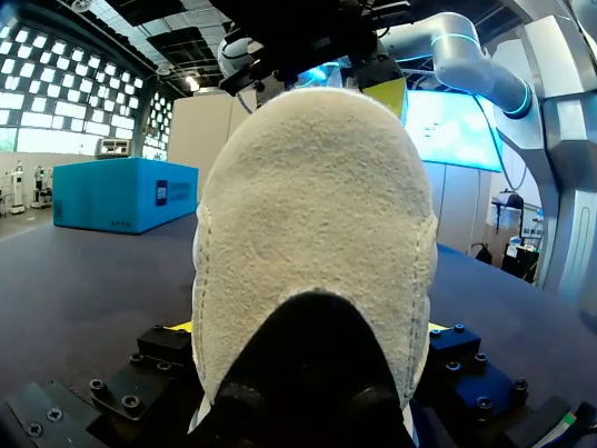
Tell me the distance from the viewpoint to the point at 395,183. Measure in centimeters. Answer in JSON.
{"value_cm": 6.3}
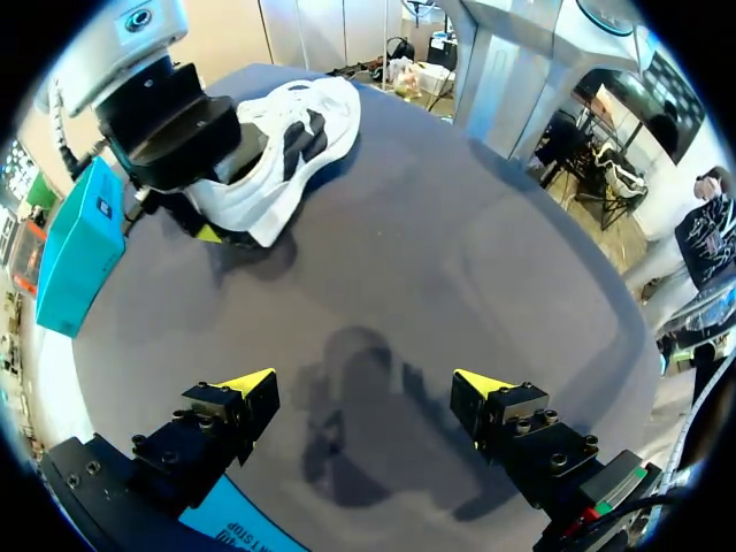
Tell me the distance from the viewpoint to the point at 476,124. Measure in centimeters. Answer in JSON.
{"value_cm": 57.5}
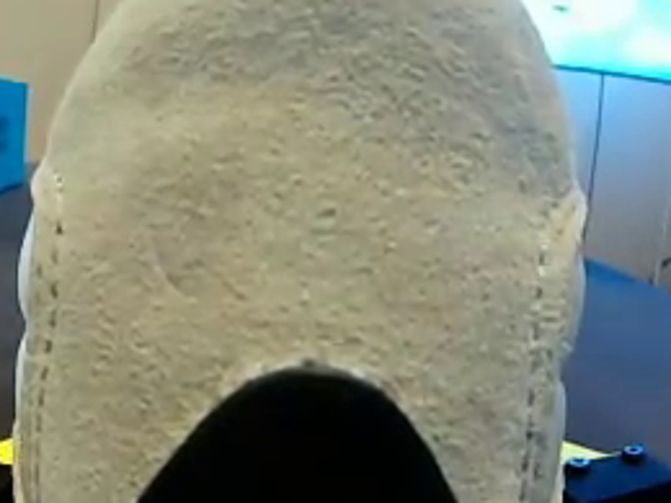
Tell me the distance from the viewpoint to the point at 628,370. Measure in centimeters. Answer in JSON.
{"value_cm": 25.0}
